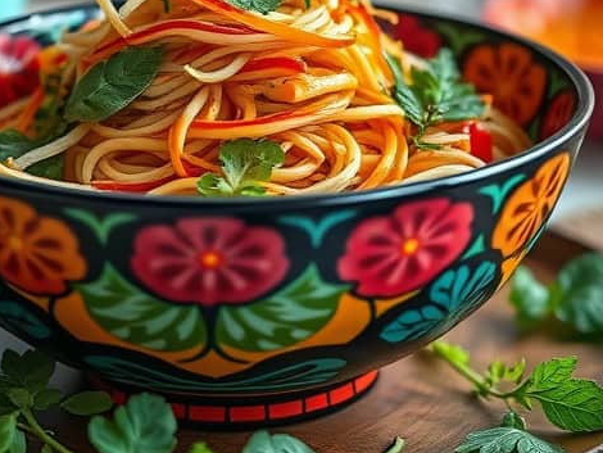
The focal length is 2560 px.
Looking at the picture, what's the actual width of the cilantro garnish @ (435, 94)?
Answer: 3.0 cm
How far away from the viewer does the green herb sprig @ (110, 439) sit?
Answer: 70.3 cm
